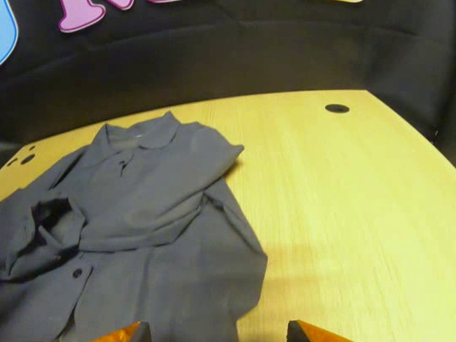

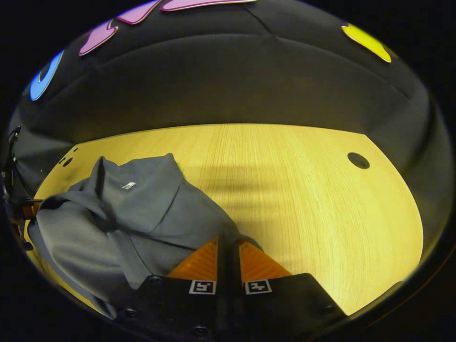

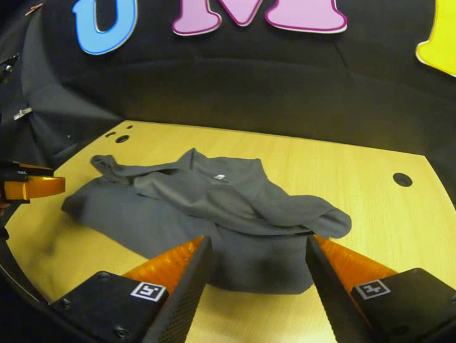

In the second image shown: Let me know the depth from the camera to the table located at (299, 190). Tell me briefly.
Estimated at 18.4 cm.
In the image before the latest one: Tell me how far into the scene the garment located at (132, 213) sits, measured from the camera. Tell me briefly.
Somewhere near 16.7 cm.
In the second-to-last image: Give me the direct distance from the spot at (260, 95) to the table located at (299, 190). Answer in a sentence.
I get 20.7 cm.
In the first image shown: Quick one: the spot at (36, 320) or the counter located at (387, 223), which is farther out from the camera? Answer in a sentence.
The farther one is the counter located at (387, 223).
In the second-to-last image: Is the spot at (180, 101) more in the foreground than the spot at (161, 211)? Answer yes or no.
no
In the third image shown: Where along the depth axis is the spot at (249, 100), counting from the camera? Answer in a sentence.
The camera is 45.9 cm from the spot at (249, 100).
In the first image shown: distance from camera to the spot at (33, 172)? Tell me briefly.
Estimated at 56.7 cm.
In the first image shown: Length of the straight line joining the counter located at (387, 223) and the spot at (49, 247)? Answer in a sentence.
That's roughly 40.0 cm.
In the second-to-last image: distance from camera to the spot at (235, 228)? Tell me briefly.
Approximately 15.2 cm.
